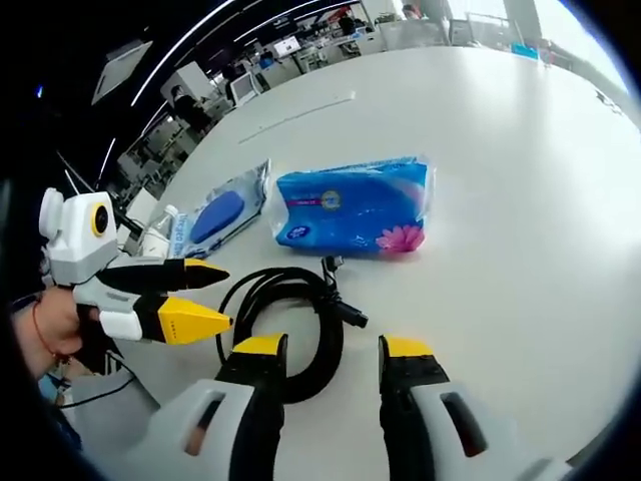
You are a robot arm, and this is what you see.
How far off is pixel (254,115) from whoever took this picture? 569 mm
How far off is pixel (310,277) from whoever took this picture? 161 mm
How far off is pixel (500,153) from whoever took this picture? 161 mm
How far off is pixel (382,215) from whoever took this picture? 165 mm
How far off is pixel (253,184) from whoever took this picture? 274 mm
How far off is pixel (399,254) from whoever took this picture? 156 mm
